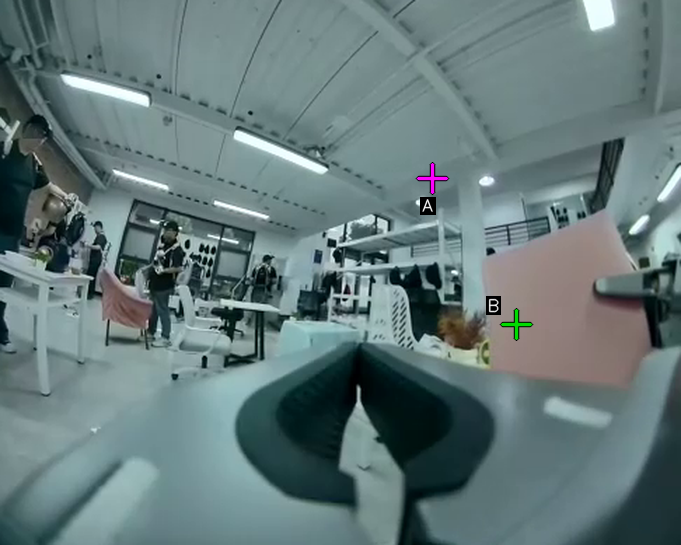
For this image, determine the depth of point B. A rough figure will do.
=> Looks like 0.3 meters.
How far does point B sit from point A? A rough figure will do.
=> Somewhere around 3.1 meters.
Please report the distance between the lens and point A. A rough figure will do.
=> Its depth is about 2.7 meters.
